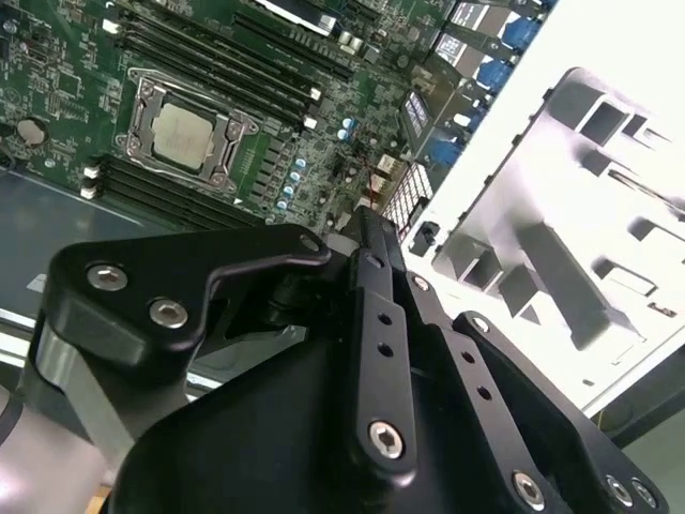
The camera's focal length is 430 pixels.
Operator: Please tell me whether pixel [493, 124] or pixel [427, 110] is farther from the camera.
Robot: I think pixel [427, 110].
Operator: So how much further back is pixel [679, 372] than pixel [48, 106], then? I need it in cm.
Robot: Around 125.5 centimetres, I think.
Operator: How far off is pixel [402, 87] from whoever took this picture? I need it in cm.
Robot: The depth is 31.2 centimetres.
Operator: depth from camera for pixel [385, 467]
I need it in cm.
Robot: That's 6.0 centimetres.
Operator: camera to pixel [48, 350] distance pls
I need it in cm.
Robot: It's 7.5 centimetres away.
